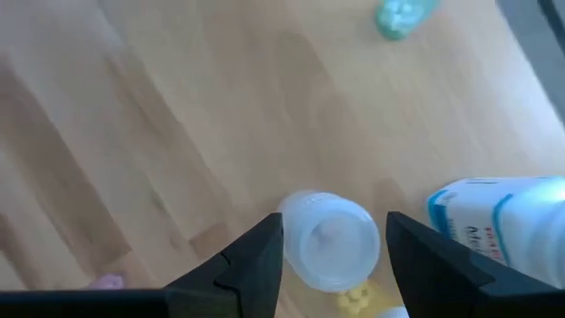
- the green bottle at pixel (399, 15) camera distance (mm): 162
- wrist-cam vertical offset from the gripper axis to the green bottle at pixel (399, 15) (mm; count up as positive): 76
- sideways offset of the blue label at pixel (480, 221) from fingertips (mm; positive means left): -62
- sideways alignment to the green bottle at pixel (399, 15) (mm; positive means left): -37
